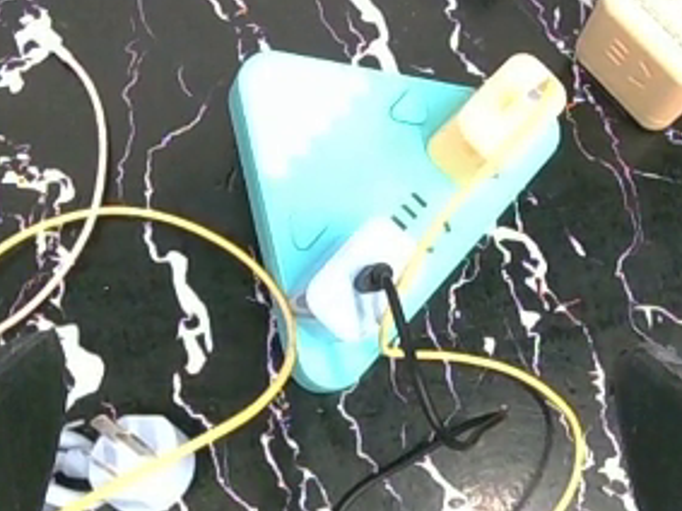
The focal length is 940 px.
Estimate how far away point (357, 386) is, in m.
0.39
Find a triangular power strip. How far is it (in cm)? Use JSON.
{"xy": [331, 133], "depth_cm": 37.0}
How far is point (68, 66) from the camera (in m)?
0.42
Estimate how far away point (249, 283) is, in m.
0.40
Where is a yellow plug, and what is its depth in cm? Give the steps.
Pixel: (524, 97)
Edges: (447, 174), (549, 72)
Apparent span = √((549 − 447)² + (174 − 72)²) = 144 px
Actual span ≈ 5.6 cm
Distance = focal length × actual span / apparent span = 940 × 5.6 / 144 = 36.6 cm
